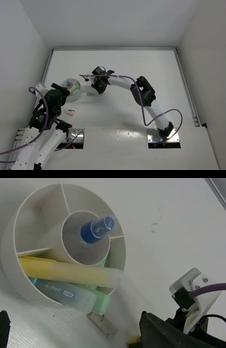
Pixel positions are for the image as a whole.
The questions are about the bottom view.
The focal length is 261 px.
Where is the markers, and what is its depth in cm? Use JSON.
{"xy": [69, 273], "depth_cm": 26.9}
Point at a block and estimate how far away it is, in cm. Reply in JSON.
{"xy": [103, 324], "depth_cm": 40.5}
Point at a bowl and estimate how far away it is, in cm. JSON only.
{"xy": [13, 239], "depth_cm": 26.0}
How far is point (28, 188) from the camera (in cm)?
37.9
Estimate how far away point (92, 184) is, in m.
0.434
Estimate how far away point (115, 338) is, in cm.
42.4
